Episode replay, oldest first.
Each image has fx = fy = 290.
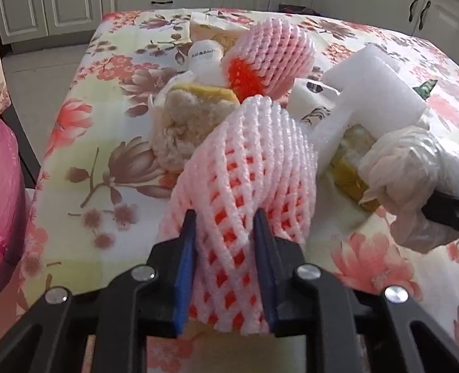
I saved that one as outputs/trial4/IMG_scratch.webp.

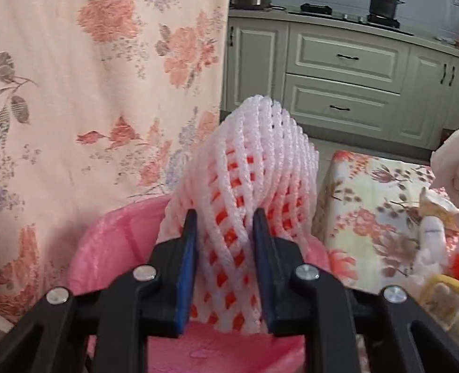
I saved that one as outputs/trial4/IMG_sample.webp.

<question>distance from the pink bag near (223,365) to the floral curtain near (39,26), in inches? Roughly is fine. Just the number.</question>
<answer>17</answer>
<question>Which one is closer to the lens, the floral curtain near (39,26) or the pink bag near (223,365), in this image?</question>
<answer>floral curtain</answer>
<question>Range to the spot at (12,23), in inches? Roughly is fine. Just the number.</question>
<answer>7</answer>
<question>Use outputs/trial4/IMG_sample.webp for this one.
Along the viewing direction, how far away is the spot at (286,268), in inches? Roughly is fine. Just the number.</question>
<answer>3</answer>
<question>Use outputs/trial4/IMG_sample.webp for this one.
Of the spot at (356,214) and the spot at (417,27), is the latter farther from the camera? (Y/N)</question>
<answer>Y</answer>
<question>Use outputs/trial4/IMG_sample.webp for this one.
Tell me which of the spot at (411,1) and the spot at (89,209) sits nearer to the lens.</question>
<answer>spot at (89,209)</answer>
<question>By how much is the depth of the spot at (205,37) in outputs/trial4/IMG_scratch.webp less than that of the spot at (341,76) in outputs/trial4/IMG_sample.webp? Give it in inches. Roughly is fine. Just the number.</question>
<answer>48</answer>
